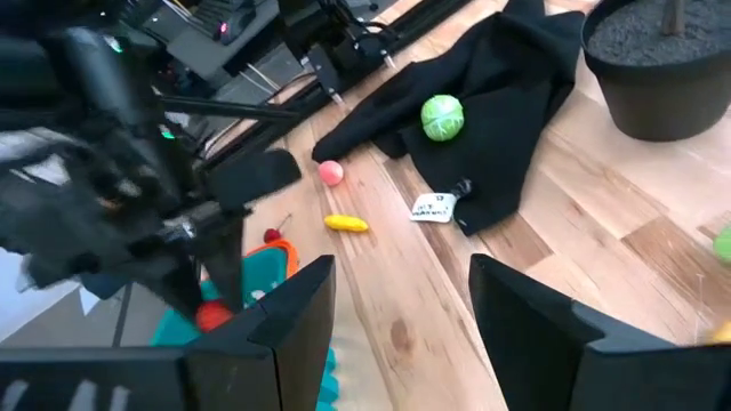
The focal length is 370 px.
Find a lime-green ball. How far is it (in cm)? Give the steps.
Position in the image: (442, 115)
Edge pixels: (438, 95), (446, 139)
Size in pixels = sqrt((446 - 438)**2 + (139 - 95)**2) = 45 px
Actual size ~ 5.3 cm
Depth = focal length * actual size / size in pixels = 370 * 5.3 / 45 = 43.6 cm
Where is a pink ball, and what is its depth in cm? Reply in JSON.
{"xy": [331, 169], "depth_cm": 50.0}
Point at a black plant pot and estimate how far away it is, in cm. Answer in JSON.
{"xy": [668, 98], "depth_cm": 27.2}
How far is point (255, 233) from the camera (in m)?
0.54
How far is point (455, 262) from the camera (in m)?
0.35
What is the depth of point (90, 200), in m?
0.18
